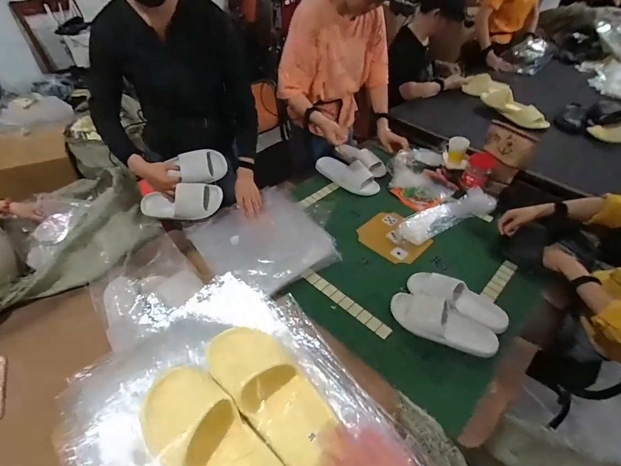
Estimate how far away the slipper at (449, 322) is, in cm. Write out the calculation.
Edges: (390, 303), (499, 342)
Actual size across the view ≈ 30.3 cm
Apparent size = √((499 - 390)² + (342 - 303)²) = 116 px
Focal length ≈ 340 px
Distance = focal length · actual size / apparent size = 340 · 30.3 / 116 = 88.8 cm
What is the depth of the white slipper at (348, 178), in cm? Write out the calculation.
Edges: (322, 157), (377, 192)
Actual size across the view ≈ 27.9 cm
Apparent size = √((377 - 322)² + (192 - 157)²) = 65 px
Distance = focal length · actual size / apparent size = 340 · 27.9 / 65 = 145.9 cm
